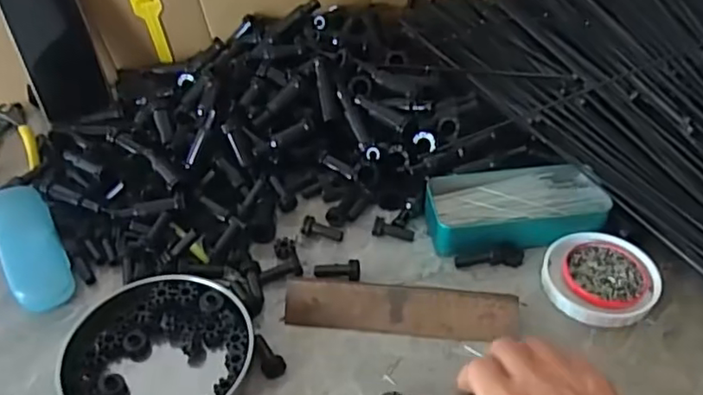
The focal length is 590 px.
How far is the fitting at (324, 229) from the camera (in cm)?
53.6
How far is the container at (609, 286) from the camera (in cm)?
49.1
